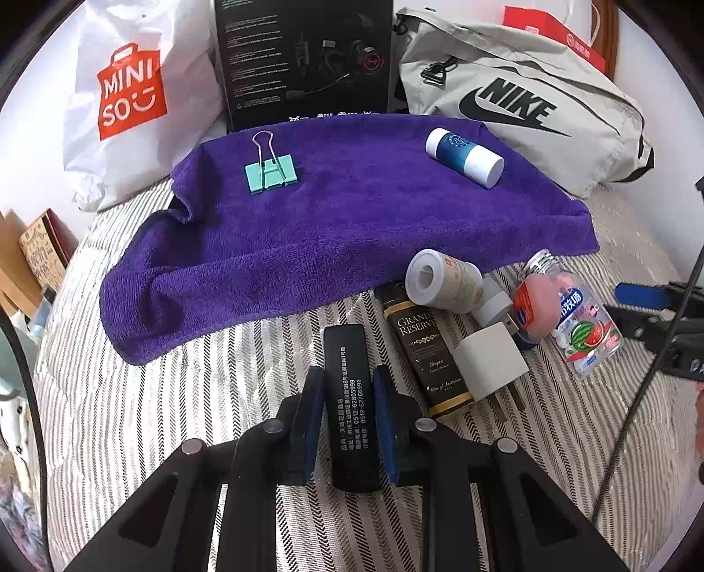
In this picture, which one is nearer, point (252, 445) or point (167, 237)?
point (252, 445)

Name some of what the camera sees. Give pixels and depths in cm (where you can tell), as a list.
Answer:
- white charger cube (491, 359): 10.7 cm
- pale grey Nike bag (524, 106): 20.2 cm
- black printed box (304, 62)
- white Miniso shopping bag (128, 97)
- purple towel (343, 229)
- mint-green binder clip (271, 174): 20.5 cm

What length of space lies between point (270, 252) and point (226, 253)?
65 millimetres

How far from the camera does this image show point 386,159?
240 millimetres

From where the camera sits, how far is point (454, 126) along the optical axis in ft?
0.844

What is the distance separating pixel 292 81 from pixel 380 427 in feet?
1.175

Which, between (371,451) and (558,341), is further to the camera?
(558,341)

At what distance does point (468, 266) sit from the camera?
12.9 centimetres

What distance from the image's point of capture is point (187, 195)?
16.5 centimetres

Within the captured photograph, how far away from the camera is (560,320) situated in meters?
0.121

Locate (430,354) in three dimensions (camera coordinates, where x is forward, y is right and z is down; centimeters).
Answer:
(12.4, 3.9, 2.4)

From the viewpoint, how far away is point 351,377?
116 millimetres

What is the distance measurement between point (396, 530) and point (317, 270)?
12.7 cm

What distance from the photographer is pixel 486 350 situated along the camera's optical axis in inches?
4.29

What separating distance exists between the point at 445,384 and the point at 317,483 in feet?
0.239

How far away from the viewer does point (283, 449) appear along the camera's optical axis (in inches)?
2.74

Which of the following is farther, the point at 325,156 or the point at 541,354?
the point at 325,156

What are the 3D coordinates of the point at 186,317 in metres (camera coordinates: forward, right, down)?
(0.133, -0.091, 0.007)
